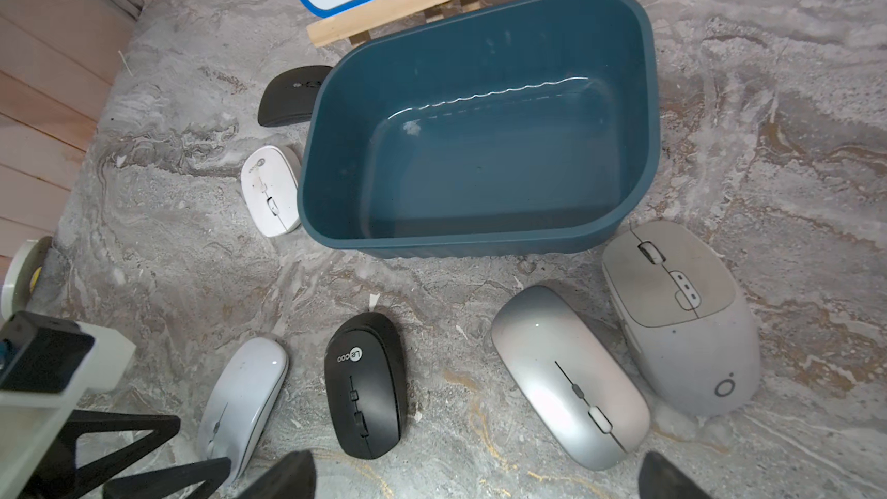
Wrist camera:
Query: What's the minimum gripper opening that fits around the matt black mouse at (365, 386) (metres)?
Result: 0.059 metres
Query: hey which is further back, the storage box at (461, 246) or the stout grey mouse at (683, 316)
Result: The storage box
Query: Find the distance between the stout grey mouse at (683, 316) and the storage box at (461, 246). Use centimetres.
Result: 13.4 centimetres
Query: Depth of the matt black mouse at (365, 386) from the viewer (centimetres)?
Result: 24.9 centimetres
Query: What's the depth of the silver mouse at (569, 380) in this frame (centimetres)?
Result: 21.2 centimetres
